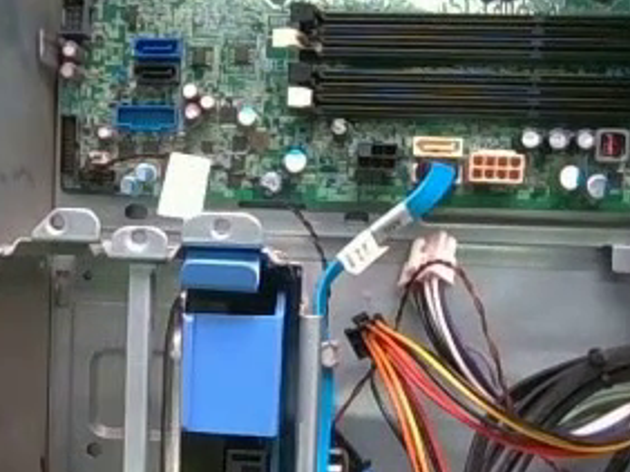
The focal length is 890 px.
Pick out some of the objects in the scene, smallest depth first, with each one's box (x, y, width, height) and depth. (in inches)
blue plastic drive bracket: [179, 246, 82, 47]; 7.5 in
blue plastic drive bracket: [181, 293, 103, 145]; 7.7 in

